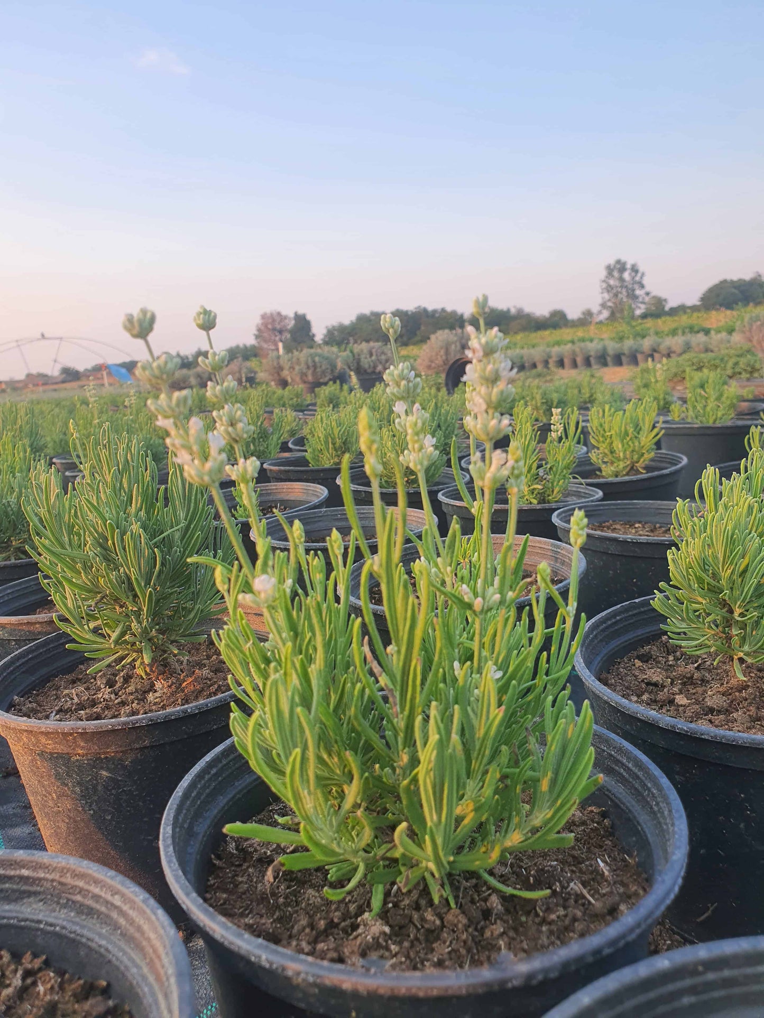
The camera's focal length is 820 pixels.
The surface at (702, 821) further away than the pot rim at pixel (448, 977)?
Yes.
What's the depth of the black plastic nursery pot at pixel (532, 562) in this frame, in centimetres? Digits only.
70.9
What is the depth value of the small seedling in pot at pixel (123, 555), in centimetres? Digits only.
47.5
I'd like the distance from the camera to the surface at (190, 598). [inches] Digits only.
20.4
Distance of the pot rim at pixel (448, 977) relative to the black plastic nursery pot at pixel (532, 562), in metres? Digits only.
0.471
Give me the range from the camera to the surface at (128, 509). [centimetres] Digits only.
49.1
